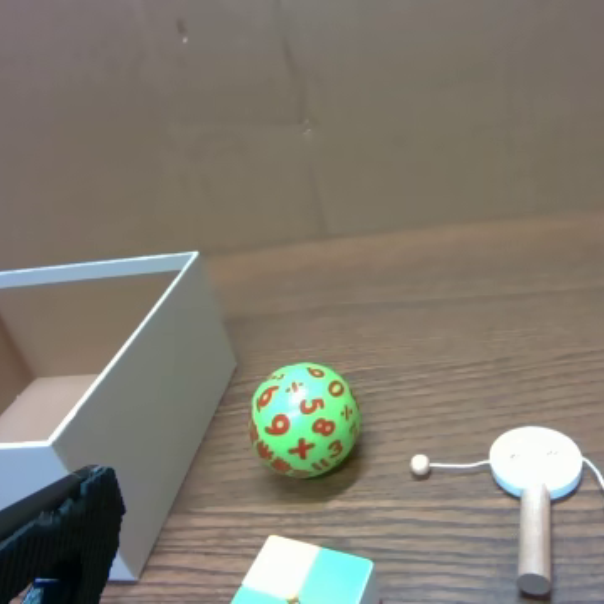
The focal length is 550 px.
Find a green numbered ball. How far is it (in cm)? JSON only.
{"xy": [306, 411], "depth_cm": 29.7}
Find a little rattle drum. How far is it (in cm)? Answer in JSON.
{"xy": [534, 460], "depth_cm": 30.4}
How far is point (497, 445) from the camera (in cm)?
32.0
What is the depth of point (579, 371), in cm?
37.8
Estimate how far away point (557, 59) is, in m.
0.524
